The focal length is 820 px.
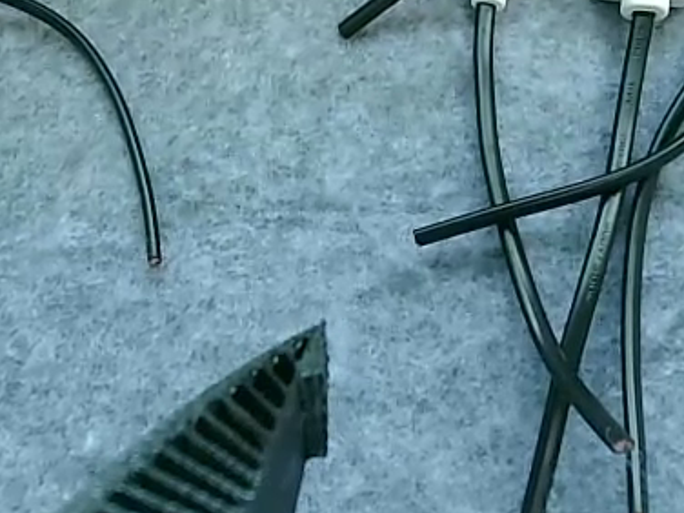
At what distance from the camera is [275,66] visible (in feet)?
0.74

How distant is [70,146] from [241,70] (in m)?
0.05

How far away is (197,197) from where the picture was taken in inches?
8.54

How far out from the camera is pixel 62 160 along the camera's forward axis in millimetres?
226

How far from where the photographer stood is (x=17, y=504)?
198 mm

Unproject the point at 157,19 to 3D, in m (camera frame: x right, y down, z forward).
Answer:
(-0.053, -0.068, 0.236)

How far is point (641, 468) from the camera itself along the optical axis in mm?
174

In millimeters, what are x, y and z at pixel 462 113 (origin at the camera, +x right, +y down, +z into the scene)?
(32, -37, 214)

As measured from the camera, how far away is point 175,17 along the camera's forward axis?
0.24m

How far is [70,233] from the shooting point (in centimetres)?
21.9

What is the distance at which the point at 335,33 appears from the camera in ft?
0.74

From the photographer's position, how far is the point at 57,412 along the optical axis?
20.4 cm

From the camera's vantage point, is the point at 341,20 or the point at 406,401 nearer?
the point at 406,401

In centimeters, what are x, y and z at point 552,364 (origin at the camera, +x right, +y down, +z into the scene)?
(4.6, 2.3, 17.7)

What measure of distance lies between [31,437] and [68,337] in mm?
25

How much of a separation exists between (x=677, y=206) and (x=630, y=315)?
0.107 feet

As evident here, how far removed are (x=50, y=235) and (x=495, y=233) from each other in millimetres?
116

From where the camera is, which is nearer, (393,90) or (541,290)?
(541,290)

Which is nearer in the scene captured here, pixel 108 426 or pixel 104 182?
pixel 108 426

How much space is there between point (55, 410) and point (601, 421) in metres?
0.13

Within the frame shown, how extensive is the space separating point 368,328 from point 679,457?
7.6cm
